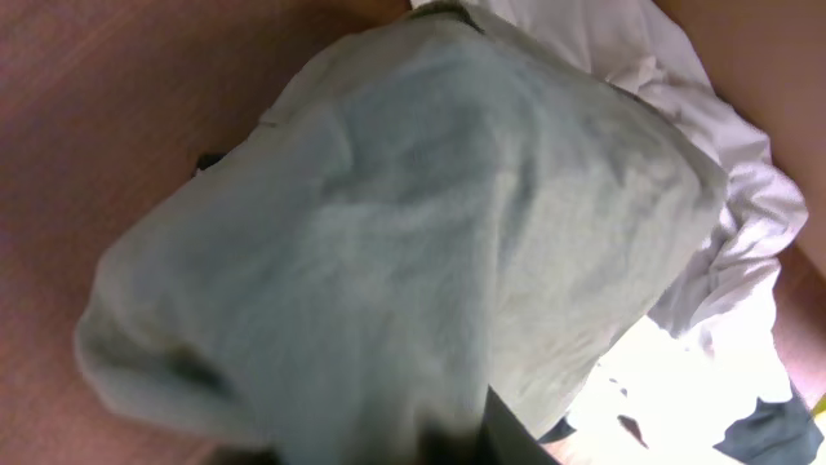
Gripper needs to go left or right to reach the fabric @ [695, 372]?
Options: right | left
right
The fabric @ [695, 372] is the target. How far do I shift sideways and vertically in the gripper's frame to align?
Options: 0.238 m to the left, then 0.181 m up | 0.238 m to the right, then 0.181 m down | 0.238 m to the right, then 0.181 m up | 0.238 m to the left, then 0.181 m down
0.238 m to the right, then 0.181 m down
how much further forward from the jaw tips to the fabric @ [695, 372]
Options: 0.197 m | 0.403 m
0.197 m
